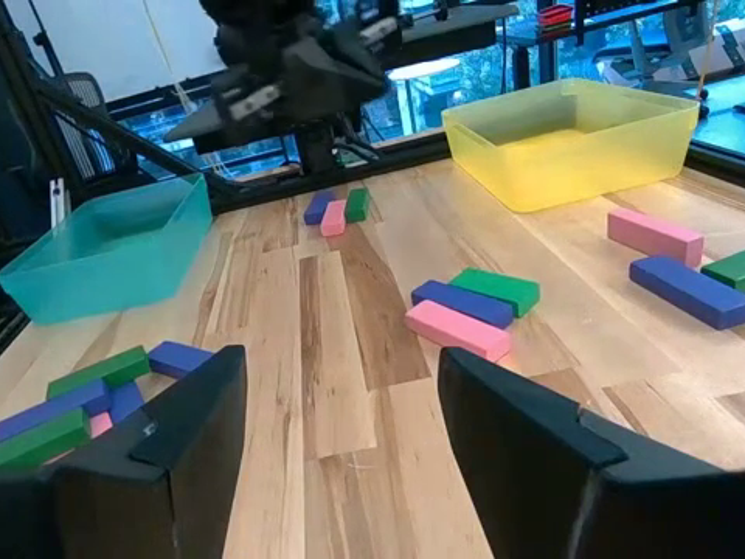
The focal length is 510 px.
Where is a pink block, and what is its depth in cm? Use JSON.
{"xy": [651, 235], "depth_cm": 38.0}
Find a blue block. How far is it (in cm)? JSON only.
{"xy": [720, 305], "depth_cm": 30.2}
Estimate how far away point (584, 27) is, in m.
2.160
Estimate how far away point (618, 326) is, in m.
0.328
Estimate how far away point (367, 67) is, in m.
0.366
